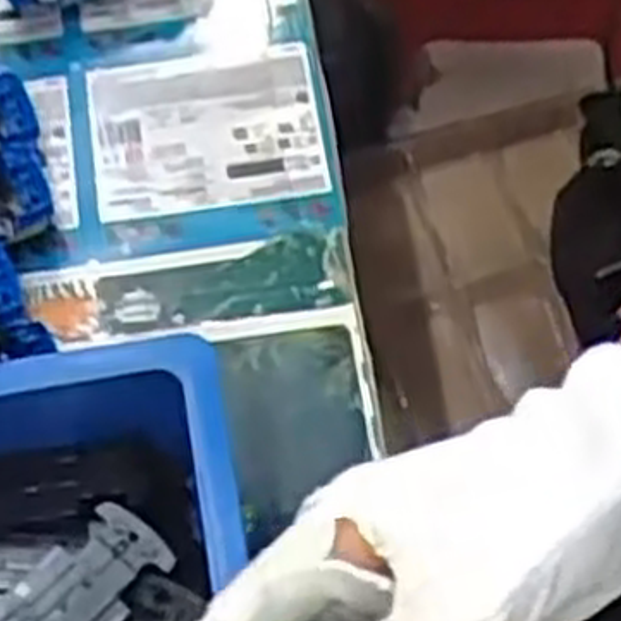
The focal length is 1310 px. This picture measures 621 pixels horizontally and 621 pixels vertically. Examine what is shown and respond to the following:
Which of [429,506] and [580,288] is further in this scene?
[580,288]

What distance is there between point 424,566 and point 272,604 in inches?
1.60

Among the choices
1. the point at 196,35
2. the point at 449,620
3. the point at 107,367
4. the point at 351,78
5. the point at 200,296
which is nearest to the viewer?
the point at 449,620

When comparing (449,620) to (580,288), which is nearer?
(449,620)

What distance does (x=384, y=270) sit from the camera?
1.186m

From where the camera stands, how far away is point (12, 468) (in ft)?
1.987

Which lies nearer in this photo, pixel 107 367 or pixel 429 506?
pixel 429 506

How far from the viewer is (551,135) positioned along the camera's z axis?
127.3 centimetres

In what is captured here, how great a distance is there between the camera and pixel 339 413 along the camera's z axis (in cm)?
68.6

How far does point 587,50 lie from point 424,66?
0.218m

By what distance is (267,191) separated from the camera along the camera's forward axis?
0.755 meters

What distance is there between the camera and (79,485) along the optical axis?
59.7 cm

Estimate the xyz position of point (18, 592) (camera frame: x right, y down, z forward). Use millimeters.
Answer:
(-129, 125, 570)

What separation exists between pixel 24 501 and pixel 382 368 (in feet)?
1.835

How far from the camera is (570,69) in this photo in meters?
1.719

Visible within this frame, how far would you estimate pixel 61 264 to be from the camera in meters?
0.729

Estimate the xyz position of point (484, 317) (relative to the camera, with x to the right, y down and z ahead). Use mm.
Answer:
(155, 7, 1193)

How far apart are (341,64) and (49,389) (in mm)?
817

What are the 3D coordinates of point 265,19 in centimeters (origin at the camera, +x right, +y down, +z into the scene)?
(-2.8, -18.0, 82.9)

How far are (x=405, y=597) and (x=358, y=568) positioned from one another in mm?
16

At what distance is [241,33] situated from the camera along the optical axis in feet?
2.656

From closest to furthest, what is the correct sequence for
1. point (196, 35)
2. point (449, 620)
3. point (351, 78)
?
1. point (449, 620)
2. point (196, 35)
3. point (351, 78)

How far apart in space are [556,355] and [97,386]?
0.690 m
